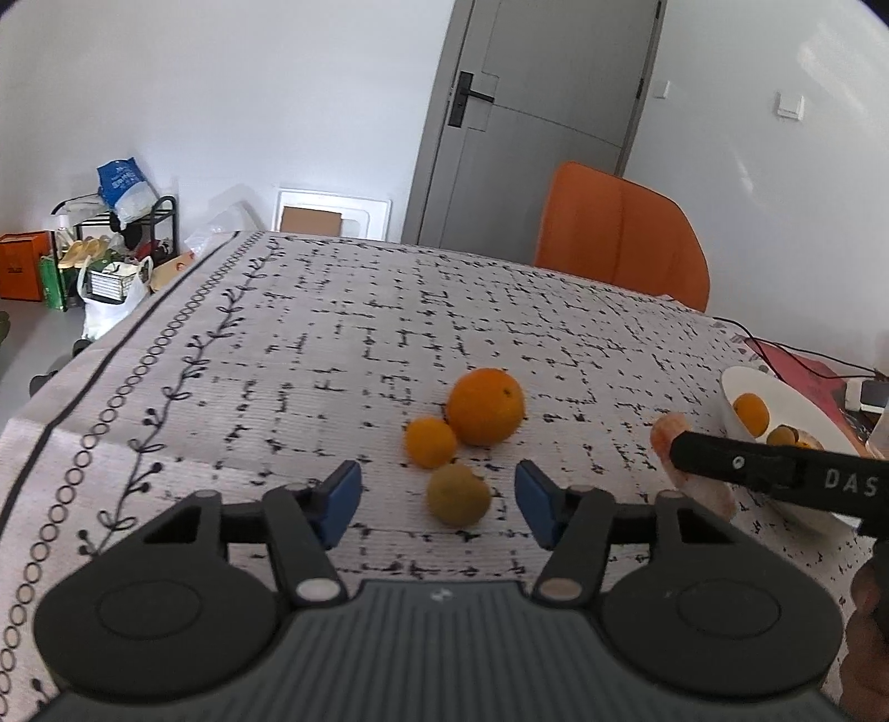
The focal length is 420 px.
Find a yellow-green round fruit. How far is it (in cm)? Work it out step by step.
Pixel: (457, 495)
Edges: (430, 474), (481, 518)
Size in the image = √((481 - 430)² + (518 - 474)²) = 67 px
Actual size ≈ 2.8 cm
Distance = focal length · actual size / size in the image = 420 · 2.8 / 67 = 17.6 cm
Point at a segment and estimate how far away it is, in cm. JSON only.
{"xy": [667, 436], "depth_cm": 17.7}
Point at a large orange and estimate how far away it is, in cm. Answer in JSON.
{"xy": [485, 407], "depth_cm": 20.2}
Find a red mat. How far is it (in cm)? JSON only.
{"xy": [795, 361], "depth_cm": 55.6}
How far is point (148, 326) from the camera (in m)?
0.24
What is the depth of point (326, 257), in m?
0.39
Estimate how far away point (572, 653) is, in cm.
4.4
